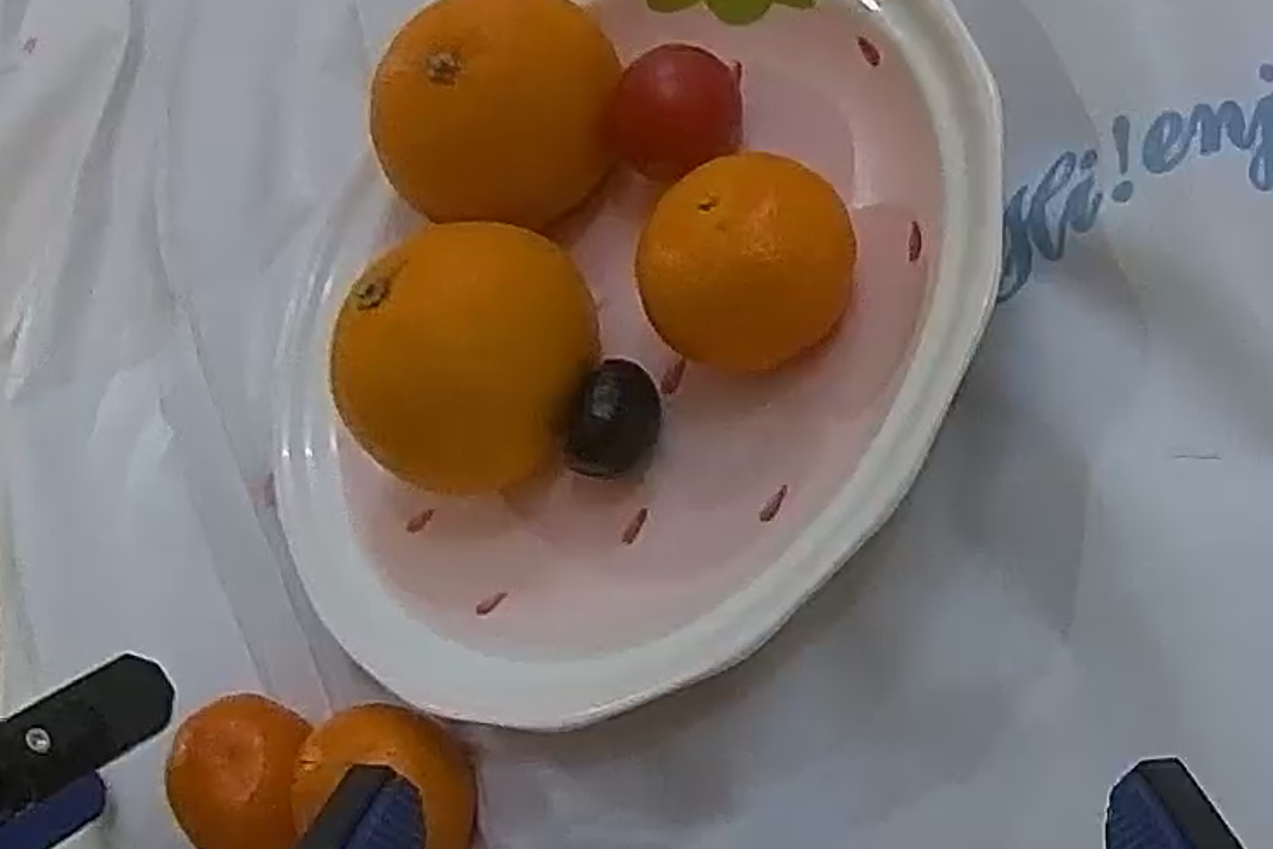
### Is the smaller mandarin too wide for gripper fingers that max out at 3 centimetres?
yes

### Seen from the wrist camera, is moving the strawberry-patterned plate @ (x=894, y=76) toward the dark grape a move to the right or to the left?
left

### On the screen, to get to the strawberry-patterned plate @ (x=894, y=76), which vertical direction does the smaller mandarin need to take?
up

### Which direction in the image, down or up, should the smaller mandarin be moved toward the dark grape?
down

